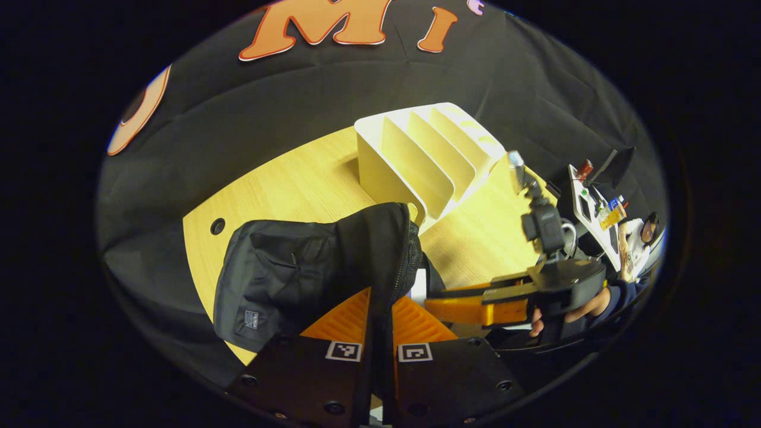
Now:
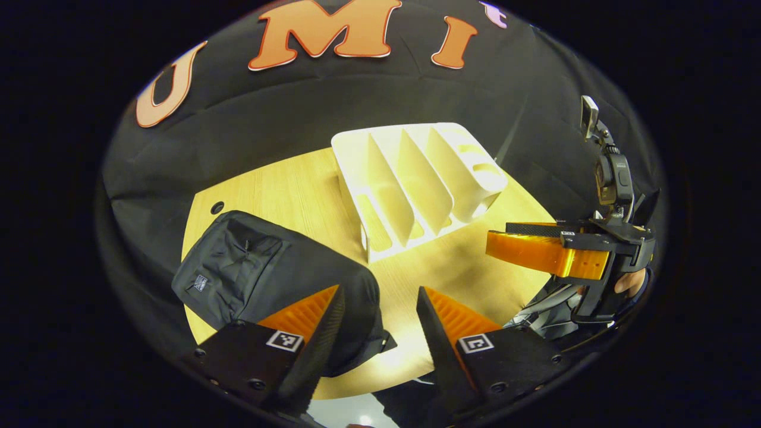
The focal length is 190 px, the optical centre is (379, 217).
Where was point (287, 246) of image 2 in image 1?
[336, 242]
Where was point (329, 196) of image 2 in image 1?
[345, 184]
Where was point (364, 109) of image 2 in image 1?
[356, 95]
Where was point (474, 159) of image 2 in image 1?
[476, 132]
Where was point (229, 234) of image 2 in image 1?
[260, 252]
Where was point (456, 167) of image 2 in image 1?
[465, 140]
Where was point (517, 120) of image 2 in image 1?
[486, 93]
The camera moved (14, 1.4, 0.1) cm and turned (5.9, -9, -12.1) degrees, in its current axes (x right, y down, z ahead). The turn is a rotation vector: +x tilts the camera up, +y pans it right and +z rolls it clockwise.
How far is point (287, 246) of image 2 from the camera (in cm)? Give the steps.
Same point in image 1: (336, 242)
Lens distortion: too large to triangulate
Depth ≈ 34.1 cm
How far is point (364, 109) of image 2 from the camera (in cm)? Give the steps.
Same point in image 1: (356, 95)
Lens distortion: too large to triangulate
Depth ≈ 52.1 cm
